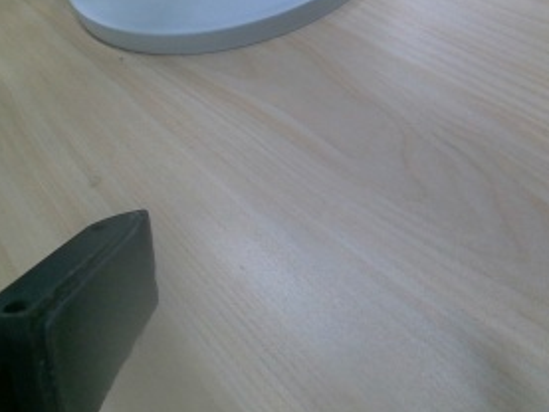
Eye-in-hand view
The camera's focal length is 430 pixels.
Is the surface at column 306, row 355 in excess of 5 centimetres from the lens?
Yes.

Is the surface at column 197, row 363 in excess of 8 centimetres from the lens?
Yes.

Is the surface at column 452, row 0 in excess of 14 centimetres from the lens?
Yes.

Is the surface at column 492, row 163 in excess of 7 centimetres from the lens?
Yes.

